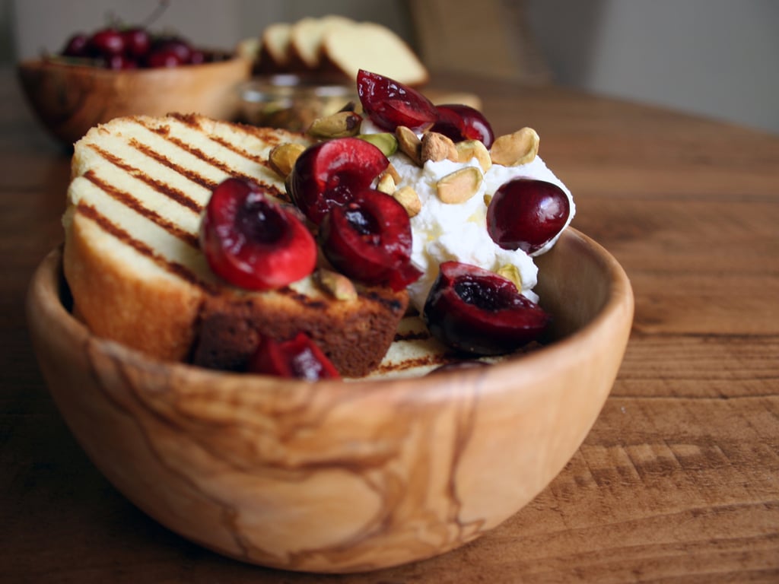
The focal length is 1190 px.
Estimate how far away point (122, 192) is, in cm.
27.8
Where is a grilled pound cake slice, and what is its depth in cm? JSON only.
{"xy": [168, 261], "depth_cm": 25.6}
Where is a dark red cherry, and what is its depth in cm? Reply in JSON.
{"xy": [480, 312], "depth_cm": 27.0}
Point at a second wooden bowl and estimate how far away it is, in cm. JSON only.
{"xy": [127, 92], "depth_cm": 53.2}
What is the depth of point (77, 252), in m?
0.255
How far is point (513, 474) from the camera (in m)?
0.237
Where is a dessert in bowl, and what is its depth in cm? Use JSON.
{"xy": [345, 426], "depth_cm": 21.5}
